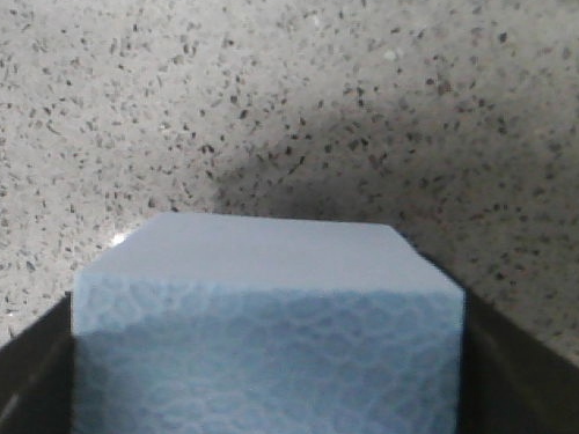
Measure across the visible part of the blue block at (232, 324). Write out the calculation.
True size: about 5.9 cm
Endpoints: (73, 324), (461, 324)
Apparent size = 461 - 73 = 388 px
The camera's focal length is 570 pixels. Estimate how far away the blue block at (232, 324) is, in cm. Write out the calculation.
Distance = focal length * true size / apparent size = 570 * 5.9 / 388 = 8.7 cm
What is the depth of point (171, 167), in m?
0.170
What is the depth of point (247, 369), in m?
0.094
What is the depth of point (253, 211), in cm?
16.6
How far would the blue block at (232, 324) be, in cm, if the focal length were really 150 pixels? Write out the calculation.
Distance = focal length * true size / apparent size = 150 * 5.9 / 388 = 2.3 cm
